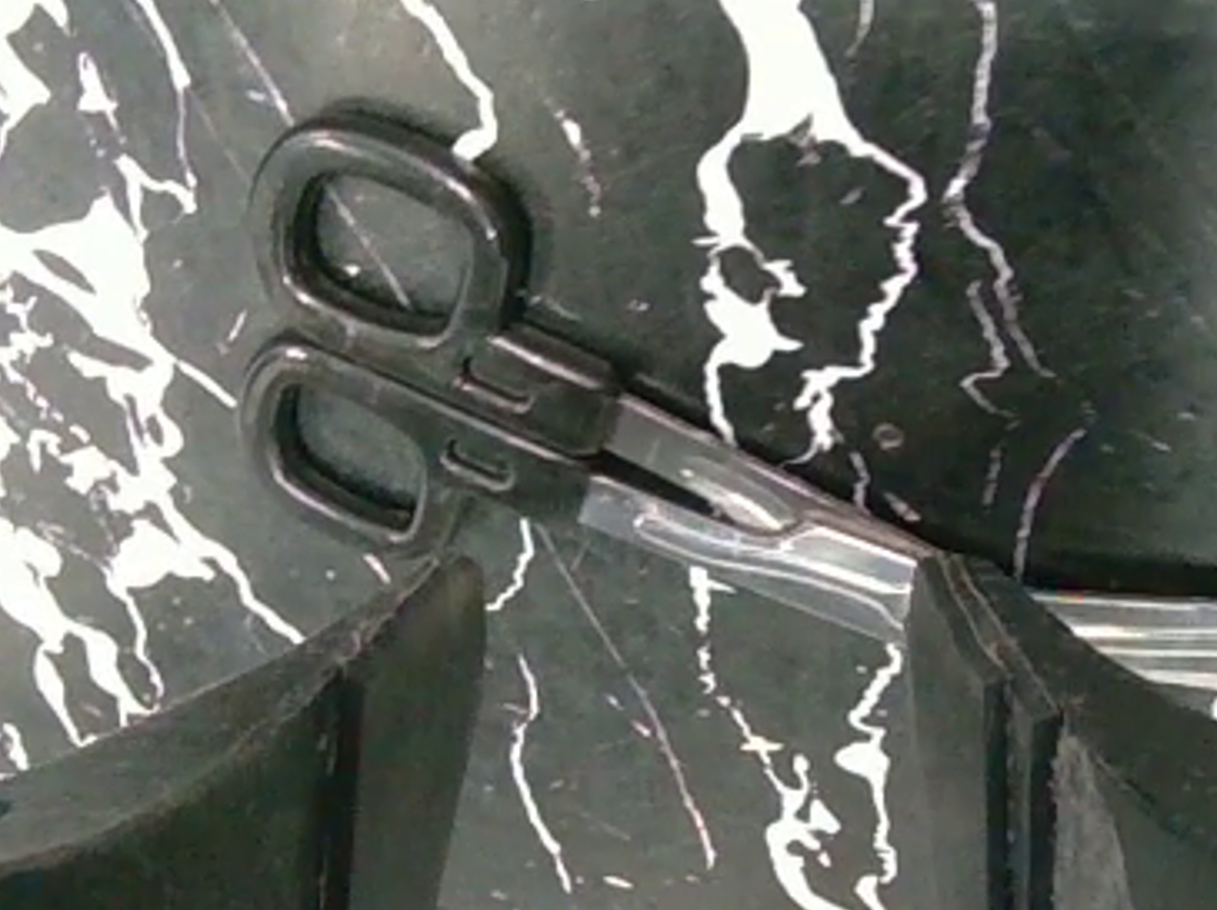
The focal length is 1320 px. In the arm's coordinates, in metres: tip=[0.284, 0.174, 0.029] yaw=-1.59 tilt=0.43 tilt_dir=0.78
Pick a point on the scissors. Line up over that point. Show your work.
Scissors: pixel (751, 548)
Going straight down, the gripper lands at: (733, 504)
Error right in the image ≈ 0.002 m
Error up in the image ≈ -0.006 m
Image right, in the arm's axes = (cos(yaw), sin(yaw)) = (cos(-1.59), sin(-1.59)) = (-0.019, -1.000)
Image up, in the arm's axes = (-sin(yaw), cos(yaw)) = (1.000, -0.019)
Move = error right × image right + error up × image up = 0.002 × (-0.019, -1.000) + (-0.006) × (1.000, -0.019) = (-0.006, -0.002) m
Goal = tip + move = (0.284, 0.174) + (-0.006, -0.002) = (0.278, 0.172) m
Distance to move = √((-0.006)² + (-0.002)²) = 0.006 m
Lined up before the move (within 0.02 m)? 0.006 < 0.02, so yes
